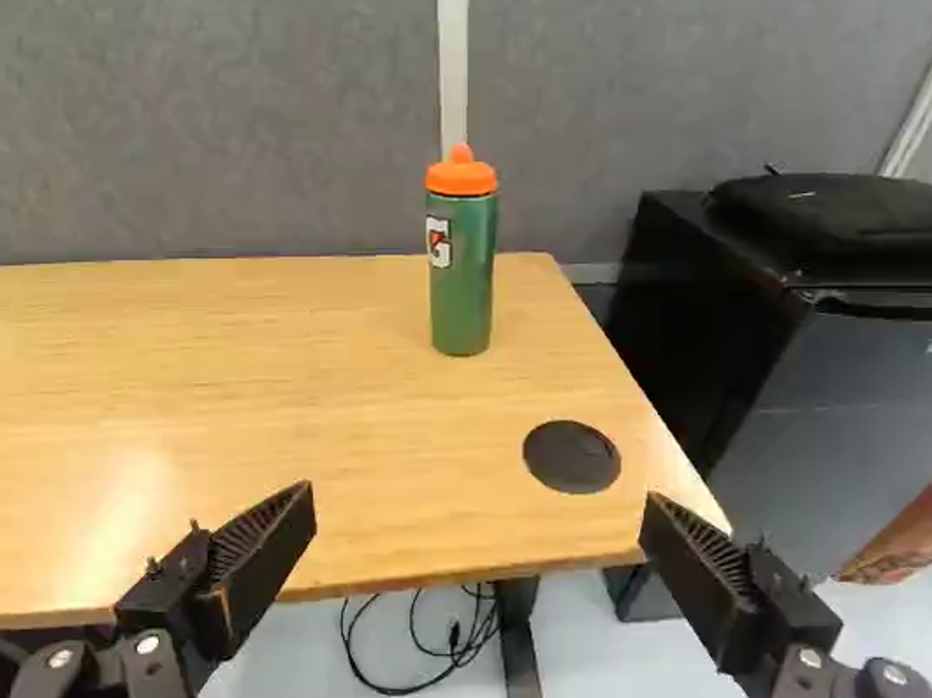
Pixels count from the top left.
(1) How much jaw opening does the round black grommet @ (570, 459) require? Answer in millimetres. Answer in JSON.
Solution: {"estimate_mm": 96}
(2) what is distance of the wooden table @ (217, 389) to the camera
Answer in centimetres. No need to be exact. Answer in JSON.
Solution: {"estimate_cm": 47}
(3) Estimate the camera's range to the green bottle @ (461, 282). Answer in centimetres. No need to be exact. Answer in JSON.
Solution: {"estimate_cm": 47}
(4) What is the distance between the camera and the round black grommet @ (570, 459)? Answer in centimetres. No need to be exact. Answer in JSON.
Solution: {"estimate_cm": 41}
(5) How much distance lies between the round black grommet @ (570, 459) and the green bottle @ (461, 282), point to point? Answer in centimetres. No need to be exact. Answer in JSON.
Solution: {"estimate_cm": 23}
